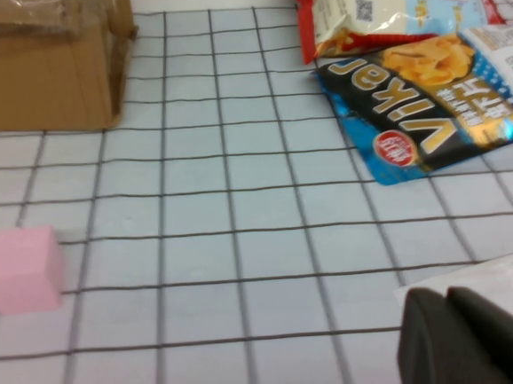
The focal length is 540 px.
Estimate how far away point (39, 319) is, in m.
0.322
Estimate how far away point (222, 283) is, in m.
0.342
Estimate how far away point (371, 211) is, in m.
0.389
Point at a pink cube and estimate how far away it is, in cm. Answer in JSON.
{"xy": [22, 268], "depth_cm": 30.2}
